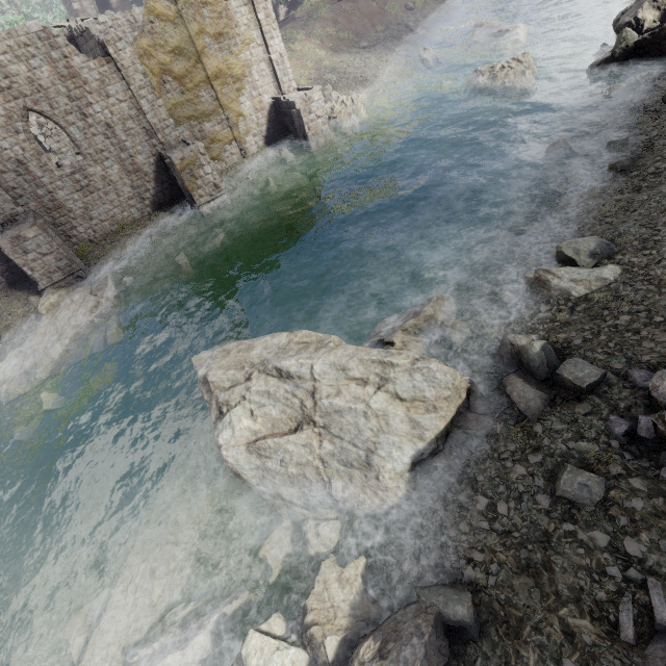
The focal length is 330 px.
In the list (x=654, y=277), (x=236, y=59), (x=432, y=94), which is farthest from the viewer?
(x=432, y=94)

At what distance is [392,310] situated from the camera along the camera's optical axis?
1304 centimetres

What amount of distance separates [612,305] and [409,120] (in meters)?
21.2

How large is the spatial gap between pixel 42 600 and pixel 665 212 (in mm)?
21347

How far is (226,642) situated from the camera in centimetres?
739

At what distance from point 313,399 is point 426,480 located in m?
3.15

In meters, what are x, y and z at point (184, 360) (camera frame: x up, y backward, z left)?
(-1.24, -14.95, 6.66)

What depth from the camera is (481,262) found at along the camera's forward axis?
494 inches

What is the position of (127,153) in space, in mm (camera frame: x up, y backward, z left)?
(11152, -20688, 12768)

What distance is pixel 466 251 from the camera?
13586mm

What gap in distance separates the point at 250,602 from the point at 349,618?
2924mm

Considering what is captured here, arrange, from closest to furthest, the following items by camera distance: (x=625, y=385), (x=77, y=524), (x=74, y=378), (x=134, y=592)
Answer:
(x=625, y=385) → (x=134, y=592) → (x=77, y=524) → (x=74, y=378)

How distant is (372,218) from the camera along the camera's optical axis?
60.0 feet

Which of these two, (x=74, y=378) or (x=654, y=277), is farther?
(x=74, y=378)

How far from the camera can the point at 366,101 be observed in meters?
26.6

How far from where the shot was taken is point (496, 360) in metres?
8.97

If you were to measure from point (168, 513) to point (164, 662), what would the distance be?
3.94 metres

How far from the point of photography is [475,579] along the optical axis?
6012 millimetres

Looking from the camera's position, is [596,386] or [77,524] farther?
[77,524]

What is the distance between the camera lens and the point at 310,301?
15.3 metres

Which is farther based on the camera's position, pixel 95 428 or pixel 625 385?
pixel 95 428

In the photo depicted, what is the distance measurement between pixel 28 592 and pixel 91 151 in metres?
21.4

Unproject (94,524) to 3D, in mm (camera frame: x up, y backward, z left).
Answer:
(-6347, -11008, 7895)
